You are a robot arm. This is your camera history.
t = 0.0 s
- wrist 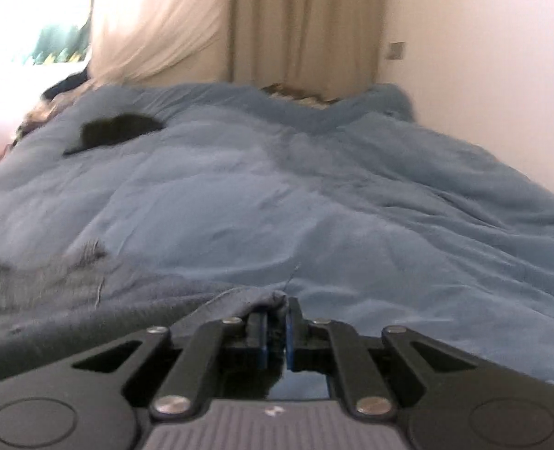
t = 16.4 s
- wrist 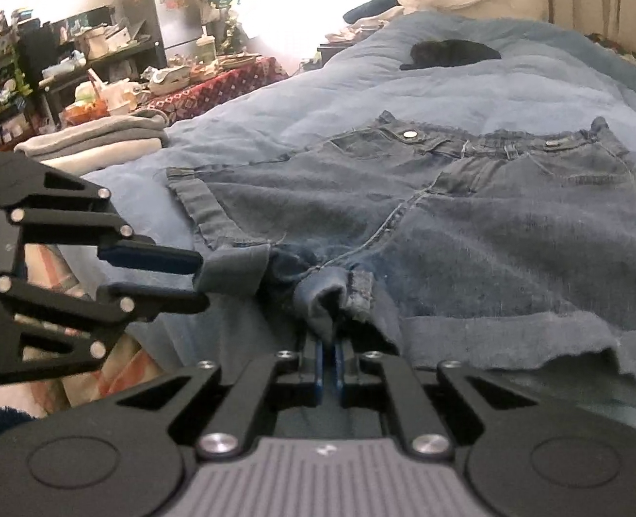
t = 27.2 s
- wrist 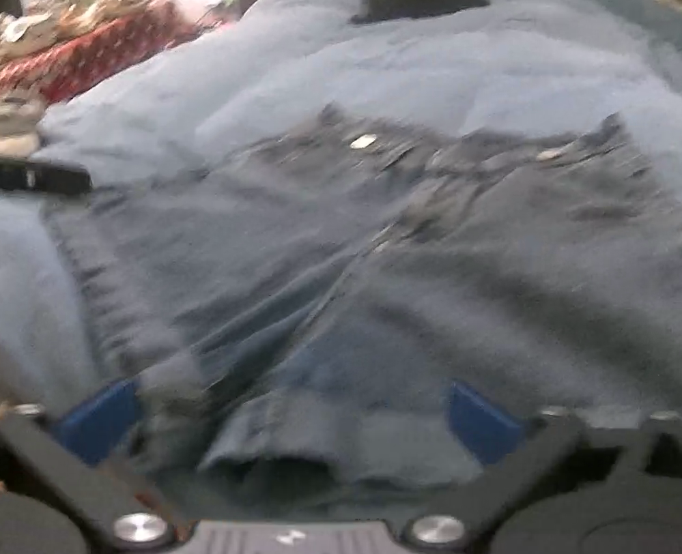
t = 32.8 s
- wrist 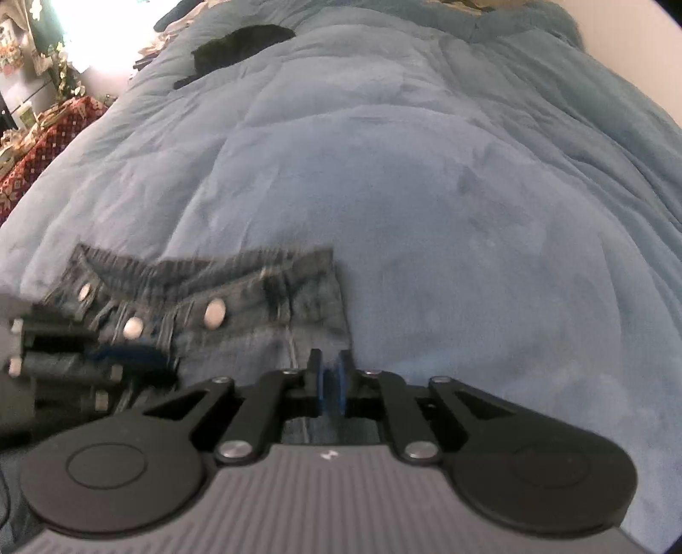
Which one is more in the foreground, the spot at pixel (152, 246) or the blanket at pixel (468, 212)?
the blanket at pixel (468, 212)

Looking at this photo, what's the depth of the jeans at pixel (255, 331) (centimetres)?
15.5 cm

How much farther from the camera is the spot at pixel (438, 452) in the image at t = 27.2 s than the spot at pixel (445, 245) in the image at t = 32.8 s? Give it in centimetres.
3.4 cm

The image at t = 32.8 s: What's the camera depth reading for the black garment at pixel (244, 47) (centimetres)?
68.5 cm

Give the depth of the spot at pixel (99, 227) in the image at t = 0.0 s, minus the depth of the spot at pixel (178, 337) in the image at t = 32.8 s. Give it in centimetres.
29.5 cm

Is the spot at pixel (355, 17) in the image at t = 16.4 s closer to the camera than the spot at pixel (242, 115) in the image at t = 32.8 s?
no

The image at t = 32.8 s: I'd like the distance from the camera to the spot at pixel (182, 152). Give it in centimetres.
34.2 cm

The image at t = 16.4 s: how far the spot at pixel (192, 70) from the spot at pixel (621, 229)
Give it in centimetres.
163.5 cm

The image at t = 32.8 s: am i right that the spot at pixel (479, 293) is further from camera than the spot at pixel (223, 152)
no

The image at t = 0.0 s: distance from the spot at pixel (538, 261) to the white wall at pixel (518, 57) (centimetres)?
65.3 cm

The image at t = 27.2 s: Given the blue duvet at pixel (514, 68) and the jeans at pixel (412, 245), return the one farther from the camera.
the blue duvet

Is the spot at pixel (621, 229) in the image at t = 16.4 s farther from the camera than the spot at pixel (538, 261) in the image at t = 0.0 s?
no

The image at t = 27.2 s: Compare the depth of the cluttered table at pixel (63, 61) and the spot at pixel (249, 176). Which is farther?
the cluttered table at pixel (63, 61)

